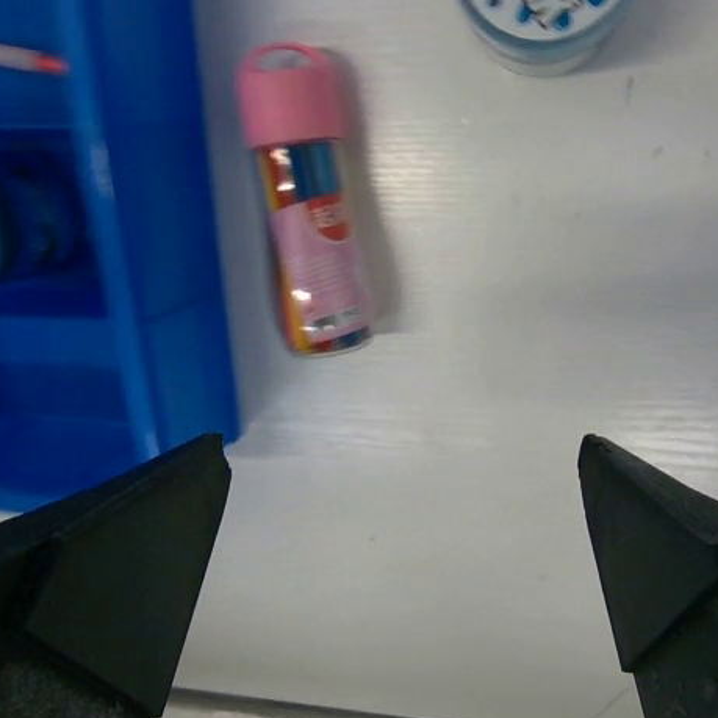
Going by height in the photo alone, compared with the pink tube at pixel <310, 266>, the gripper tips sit lower.
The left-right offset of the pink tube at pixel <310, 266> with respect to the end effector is 4.5 centimeters left.
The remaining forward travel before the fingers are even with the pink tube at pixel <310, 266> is 12.5 centimeters.
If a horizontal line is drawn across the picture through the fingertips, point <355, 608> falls below it.
